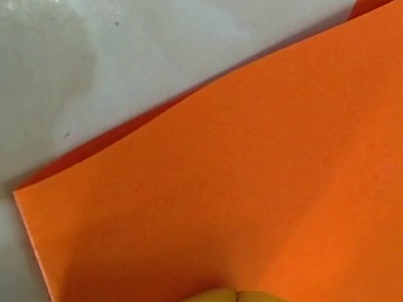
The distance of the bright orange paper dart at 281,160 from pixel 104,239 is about 3.6 centimetres.
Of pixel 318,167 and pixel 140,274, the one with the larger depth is pixel 318,167.
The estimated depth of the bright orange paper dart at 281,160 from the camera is 9.4 centimetres.
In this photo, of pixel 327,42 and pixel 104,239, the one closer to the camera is pixel 104,239.
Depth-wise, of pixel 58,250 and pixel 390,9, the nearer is pixel 58,250.
